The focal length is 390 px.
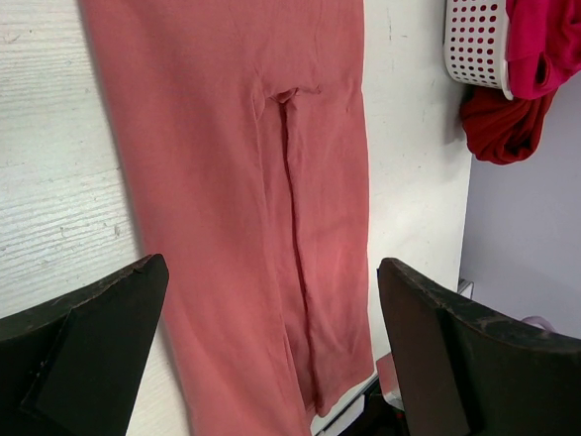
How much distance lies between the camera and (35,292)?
0.22 metres

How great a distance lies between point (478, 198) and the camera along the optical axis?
75.3 centimetres

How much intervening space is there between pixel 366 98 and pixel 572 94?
40.8cm

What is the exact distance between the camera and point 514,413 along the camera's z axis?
0.06 metres

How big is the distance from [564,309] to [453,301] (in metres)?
0.78

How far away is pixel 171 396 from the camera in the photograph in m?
0.31

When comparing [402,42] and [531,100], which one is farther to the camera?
[531,100]

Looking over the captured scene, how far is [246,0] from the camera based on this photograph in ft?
0.92

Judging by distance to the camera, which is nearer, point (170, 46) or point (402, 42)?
point (170, 46)

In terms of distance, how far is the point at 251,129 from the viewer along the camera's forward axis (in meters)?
0.30

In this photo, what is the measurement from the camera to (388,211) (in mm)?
506

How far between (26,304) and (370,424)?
30.9 centimetres

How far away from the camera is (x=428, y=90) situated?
512mm

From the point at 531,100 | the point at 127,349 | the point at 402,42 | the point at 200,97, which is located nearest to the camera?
the point at 127,349

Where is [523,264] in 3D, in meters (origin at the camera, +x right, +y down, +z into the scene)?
(0.442, 0.087, 0.738)

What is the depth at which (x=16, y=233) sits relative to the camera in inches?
8.23

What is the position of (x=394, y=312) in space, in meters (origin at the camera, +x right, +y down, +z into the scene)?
(0.034, 0.031, 0.128)

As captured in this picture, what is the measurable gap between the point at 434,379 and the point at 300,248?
0.920 feet

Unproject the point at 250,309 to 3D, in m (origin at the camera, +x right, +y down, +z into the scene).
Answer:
(-0.035, 0.082, 0.347)

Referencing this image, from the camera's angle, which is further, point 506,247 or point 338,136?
point 506,247

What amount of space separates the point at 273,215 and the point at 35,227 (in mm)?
182

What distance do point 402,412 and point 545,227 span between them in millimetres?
514

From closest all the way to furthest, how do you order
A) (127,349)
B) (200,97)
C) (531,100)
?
(127,349) < (200,97) < (531,100)
